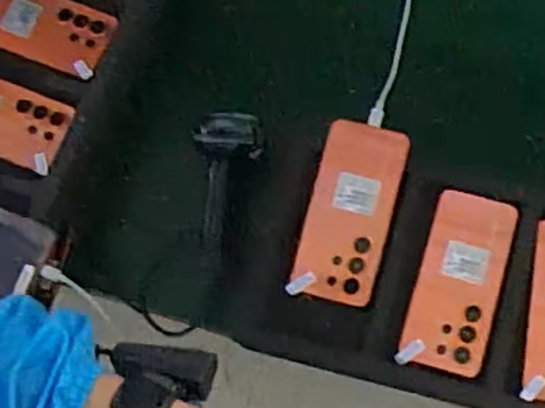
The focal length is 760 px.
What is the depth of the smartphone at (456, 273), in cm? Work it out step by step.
Edge pixels: (481, 196), (437, 370)
Real size parallel to the image plane ≈ 17.3 cm
Size in the image = √((481 − 437)² + (370 − 196)²) = 179 px
Depth = focal length × real size / size in the image = 760 × 17.3 / 179 = 73.5 cm
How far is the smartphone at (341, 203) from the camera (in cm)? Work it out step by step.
Edge pixels: (372, 125), (326, 301)
Real size parallel to the image plane ≈ 17.6 cm
Size in the image = √((372 − 326)² + (301 − 125)²) = 182 px
Depth = focal length × real size / size in the image = 760 × 17.6 / 182 = 73.5 cm
